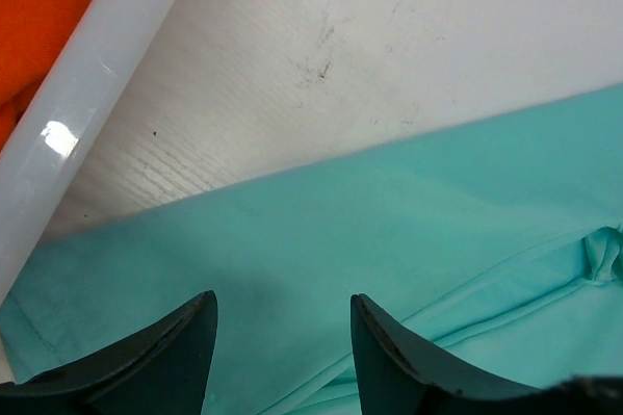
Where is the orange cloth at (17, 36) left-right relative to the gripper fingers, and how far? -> Left: 0.064 metres
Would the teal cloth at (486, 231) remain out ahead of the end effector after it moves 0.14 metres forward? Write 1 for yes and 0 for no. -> 0
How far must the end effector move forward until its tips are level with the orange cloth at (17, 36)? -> 0.021 metres
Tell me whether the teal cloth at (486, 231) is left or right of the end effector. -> Right
